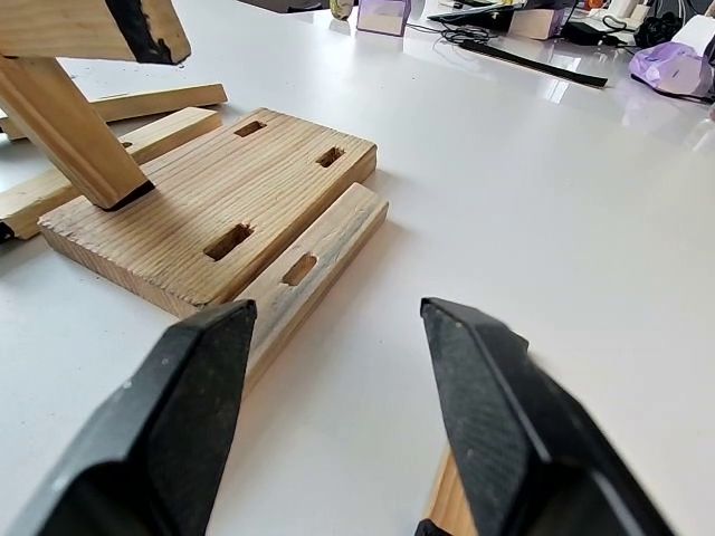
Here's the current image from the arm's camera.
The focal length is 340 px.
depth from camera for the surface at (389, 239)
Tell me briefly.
0.221 m or so.
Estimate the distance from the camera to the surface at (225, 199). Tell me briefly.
Estimated at 0.194 m.
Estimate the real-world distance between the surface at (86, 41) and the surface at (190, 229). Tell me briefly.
Around 0.081 m.
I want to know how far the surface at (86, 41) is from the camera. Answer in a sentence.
That's 0.116 m.
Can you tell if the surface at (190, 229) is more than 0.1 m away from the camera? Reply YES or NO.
YES
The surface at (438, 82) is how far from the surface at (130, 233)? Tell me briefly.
About 0.401 m apart.
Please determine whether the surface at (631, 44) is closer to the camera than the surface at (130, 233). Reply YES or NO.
NO
